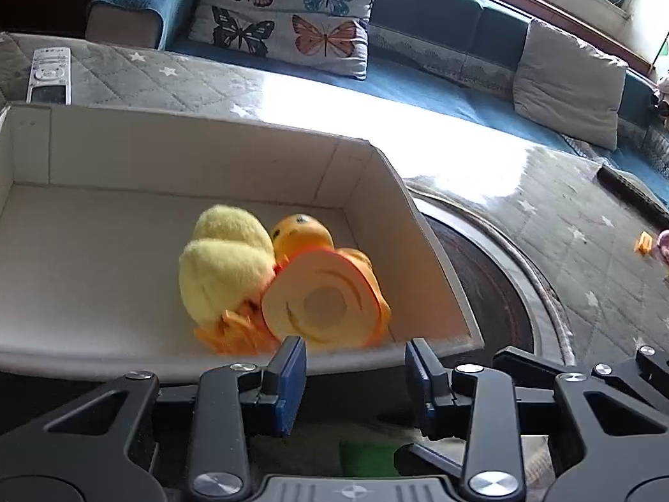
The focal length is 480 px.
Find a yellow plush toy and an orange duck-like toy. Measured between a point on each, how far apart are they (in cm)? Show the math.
Yellow plush toy: at (221, 264), depth ≈ 22.9 cm
Orange duck-like toy: at (326, 295), depth ≈ 23.1 cm
Gap in the image plane ≈ 5.5 cm
Depth gap = 23.1 − 22.9 = 0.2 cm
Total distance = √(gap in the image plane² + depth gap²) = √(5.5² + 0.2²) = 5.5 cm
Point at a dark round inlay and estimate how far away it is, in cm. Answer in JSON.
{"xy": [487, 288], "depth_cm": 39.6}
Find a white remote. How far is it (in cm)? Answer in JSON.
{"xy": [50, 76], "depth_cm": 38.4}
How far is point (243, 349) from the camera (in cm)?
22.6
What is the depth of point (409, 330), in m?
0.293
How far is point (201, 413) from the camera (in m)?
0.080
